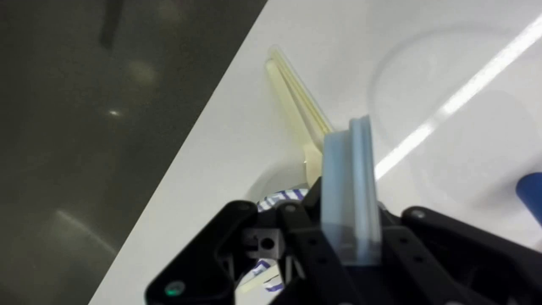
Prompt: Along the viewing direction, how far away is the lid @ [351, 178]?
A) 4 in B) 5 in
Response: B) 5 in

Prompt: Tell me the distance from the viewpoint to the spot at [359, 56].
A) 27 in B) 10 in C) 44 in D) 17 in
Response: B) 10 in

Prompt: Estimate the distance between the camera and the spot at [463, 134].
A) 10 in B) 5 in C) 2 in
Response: A) 10 in

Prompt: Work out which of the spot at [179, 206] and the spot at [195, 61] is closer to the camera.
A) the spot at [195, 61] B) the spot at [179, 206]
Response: B) the spot at [179, 206]

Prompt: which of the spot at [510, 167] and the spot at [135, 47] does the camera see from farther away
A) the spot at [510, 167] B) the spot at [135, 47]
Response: B) the spot at [135, 47]

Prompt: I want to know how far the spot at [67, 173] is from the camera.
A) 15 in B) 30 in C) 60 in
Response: C) 60 in

